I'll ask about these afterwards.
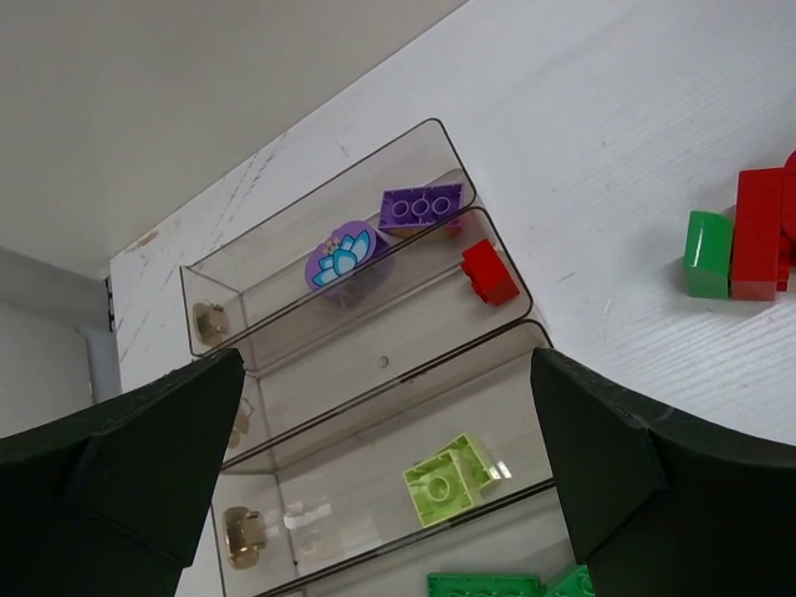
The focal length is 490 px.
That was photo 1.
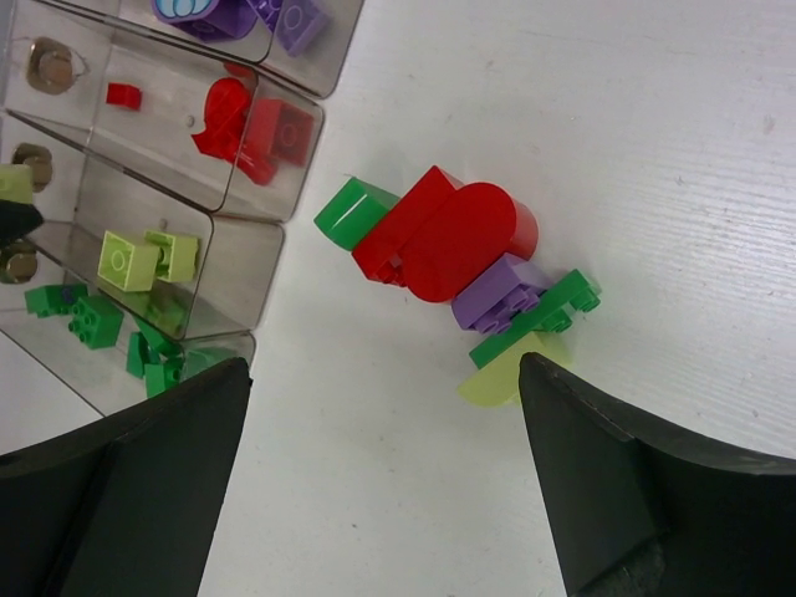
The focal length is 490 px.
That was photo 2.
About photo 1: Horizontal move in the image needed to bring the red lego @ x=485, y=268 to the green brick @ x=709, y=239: right.
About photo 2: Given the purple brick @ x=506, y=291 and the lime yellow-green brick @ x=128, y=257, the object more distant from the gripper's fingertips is the lime yellow-green brick.
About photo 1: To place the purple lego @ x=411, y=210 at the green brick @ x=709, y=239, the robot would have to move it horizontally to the right in the image.
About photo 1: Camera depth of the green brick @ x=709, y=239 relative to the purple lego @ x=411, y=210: closer.
